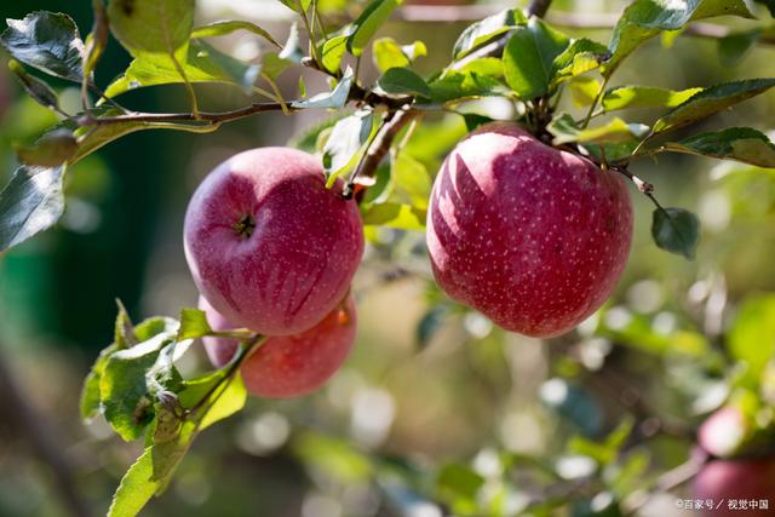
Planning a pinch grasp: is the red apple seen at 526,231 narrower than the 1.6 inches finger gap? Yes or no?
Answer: no
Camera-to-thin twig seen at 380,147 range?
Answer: 21.5 inches
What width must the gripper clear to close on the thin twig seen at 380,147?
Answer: 0.3 inches
